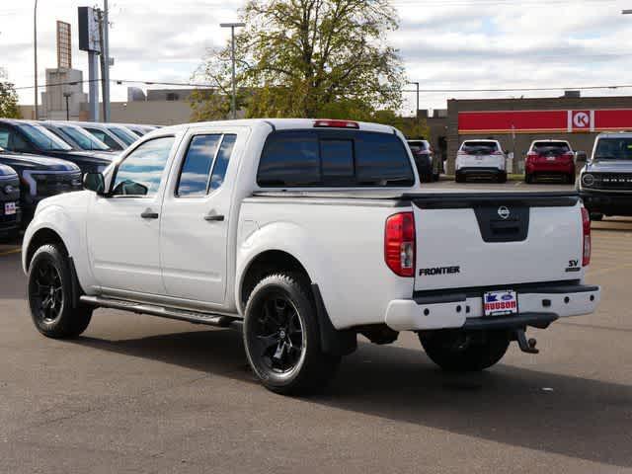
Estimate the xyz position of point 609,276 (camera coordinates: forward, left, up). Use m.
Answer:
(14.50, -3.87, -0.51)

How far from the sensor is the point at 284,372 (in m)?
7.39

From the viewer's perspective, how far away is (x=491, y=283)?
701 cm

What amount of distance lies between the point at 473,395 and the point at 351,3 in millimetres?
51904

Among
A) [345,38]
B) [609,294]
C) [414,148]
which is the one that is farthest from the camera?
[345,38]

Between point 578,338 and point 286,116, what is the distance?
48.4 m

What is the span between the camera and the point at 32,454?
19.3ft

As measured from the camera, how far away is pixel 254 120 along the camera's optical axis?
8188mm

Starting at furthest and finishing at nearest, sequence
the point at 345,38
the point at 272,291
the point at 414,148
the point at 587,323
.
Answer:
the point at 345,38
the point at 414,148
the point at 587,323
the point at 272,291

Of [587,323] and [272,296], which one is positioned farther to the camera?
[587,323]

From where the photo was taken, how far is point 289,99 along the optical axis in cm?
5638

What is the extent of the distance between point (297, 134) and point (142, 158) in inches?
59.5

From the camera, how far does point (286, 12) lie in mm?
57625

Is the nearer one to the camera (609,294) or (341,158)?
(341,158)

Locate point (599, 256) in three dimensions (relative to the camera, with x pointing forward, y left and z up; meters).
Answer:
(17.08, -4.40, -0.30)

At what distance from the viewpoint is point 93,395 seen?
7.38 m

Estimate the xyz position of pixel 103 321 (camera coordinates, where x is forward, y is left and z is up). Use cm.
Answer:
(1077, 208, -83)

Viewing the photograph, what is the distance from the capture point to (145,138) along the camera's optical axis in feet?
29.5

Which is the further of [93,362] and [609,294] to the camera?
[609,294]

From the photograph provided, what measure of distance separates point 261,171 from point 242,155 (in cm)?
18

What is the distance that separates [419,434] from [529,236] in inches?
63.5

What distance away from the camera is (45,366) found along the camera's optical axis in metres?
8.39

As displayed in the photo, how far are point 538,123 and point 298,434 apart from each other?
68647 mm
